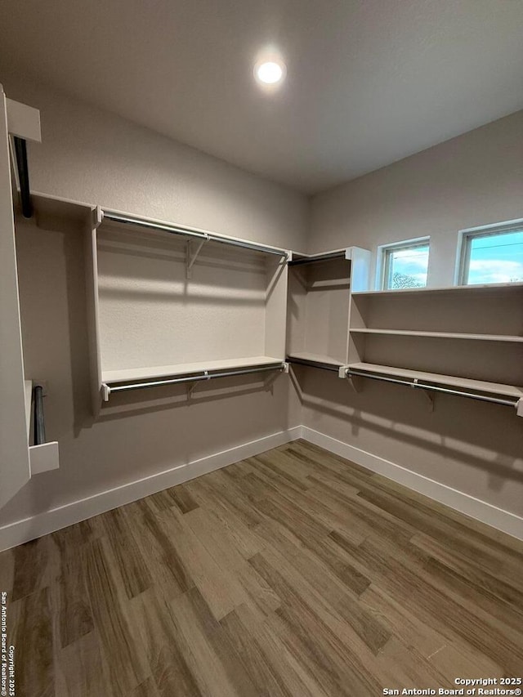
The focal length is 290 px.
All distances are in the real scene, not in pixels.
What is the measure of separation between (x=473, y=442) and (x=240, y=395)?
1909 mm

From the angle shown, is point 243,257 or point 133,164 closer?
point 133,164

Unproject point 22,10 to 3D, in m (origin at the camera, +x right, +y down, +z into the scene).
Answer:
(-1.05, -1.49, 1.27)

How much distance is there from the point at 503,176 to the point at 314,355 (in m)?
1.99

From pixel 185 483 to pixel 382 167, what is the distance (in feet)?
10.6

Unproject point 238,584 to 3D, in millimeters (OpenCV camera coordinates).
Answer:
(-126, 1274, 1556)

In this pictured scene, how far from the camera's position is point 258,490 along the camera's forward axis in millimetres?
2379

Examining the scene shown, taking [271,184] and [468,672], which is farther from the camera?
[271,184]

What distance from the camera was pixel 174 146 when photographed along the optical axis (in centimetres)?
220

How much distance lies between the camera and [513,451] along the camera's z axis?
6.37 feet

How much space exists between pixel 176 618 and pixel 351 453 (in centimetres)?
202

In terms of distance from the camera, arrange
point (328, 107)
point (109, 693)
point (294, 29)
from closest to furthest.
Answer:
point (109, 693)
point (294, 29)
point (328, 107)

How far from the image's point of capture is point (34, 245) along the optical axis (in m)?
1.73

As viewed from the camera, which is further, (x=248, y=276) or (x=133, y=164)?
(x=248, y=276)

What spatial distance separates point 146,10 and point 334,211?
210 cm

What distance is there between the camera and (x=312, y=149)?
7.54 ft

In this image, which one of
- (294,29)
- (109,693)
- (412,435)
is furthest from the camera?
(412,435)

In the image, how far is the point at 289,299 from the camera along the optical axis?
3.11m

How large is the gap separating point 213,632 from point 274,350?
79.7 inches

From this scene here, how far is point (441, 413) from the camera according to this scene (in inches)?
89.4

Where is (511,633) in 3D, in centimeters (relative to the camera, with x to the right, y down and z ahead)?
(118, 134, 136)

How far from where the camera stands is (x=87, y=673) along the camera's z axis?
1157 millimetres

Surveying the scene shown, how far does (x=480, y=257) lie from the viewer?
2094 mm
